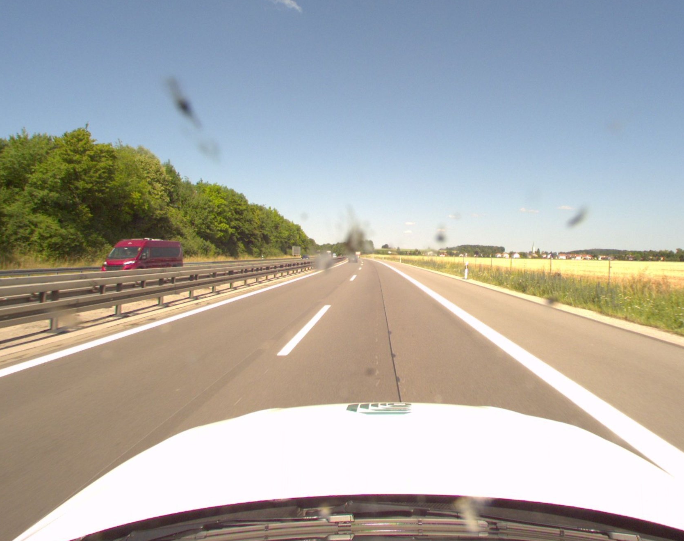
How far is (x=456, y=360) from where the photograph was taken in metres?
5.56

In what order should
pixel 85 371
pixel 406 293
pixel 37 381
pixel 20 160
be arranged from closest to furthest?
pixel 37 381
pixel 85 371
pixel 406 293
pixel 20 160

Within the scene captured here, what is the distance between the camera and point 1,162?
2982cm

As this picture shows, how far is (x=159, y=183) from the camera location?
2263 inches

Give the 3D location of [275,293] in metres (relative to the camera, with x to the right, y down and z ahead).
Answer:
(-2.58, 0.89, 16.27)

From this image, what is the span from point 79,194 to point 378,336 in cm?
3650

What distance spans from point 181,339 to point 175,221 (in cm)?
4882

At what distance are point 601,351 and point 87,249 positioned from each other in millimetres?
39012

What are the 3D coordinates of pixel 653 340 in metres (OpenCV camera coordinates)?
(5.30, 1.18, 6.38)

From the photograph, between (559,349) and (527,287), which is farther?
(527,287)

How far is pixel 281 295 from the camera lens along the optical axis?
611 inches

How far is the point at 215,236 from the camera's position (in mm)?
67114

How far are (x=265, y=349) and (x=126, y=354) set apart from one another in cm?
211

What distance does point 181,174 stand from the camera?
200ft

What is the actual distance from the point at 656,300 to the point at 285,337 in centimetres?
990

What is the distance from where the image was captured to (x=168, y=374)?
5.51m

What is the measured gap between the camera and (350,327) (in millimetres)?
8357

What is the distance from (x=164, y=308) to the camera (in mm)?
12128

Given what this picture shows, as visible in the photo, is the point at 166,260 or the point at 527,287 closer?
the point at 527,287

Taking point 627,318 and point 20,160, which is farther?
point 20,160

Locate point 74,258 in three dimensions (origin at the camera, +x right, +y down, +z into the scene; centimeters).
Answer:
(-2141, -100, 3409)

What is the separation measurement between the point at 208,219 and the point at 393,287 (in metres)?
49.2

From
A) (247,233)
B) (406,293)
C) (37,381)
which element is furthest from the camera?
(247,233)
